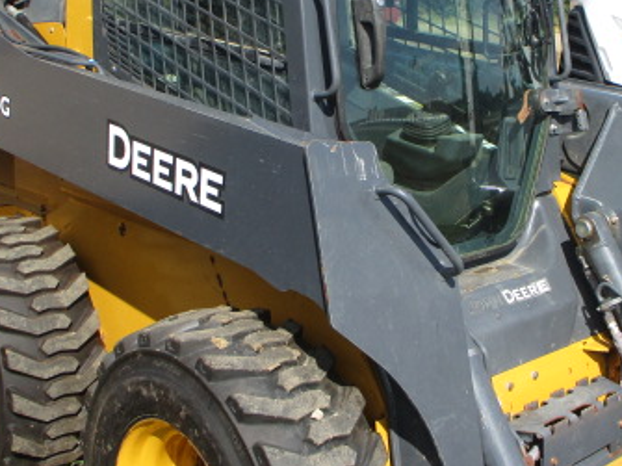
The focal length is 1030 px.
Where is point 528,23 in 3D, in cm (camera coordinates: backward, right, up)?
(-340, 73, 71)

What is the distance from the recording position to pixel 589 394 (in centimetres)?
317

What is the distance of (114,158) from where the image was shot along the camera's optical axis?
3039mm

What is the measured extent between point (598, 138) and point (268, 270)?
154 cm

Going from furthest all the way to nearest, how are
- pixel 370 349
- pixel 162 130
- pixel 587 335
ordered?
pixel 587 335 > pixel 162 130 > pixel 370 349

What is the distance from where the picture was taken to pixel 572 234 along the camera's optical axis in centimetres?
346

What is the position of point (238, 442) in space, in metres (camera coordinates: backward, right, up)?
(-2.51, -0.17, -0.50)

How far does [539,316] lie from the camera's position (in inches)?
126

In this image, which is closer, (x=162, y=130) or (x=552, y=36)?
(x=162, y=130)

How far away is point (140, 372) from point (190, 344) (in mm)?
215

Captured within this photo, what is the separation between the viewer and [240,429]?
250 centimetres

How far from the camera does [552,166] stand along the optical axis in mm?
3515

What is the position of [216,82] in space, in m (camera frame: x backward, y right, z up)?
(-3.08, -0.28, 0.45)

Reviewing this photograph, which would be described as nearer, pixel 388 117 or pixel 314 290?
pixel 314 290

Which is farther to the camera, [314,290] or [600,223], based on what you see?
[600,223]

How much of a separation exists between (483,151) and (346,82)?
0.65 m

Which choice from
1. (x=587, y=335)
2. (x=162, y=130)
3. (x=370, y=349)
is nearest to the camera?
(x=370, y=349)

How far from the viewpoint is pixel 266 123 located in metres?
2.67

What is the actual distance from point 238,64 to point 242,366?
91 cm

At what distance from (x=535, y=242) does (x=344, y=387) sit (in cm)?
109

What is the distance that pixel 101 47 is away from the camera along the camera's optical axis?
349cm

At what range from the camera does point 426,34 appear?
307 cm

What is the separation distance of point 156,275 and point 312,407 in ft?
3.67
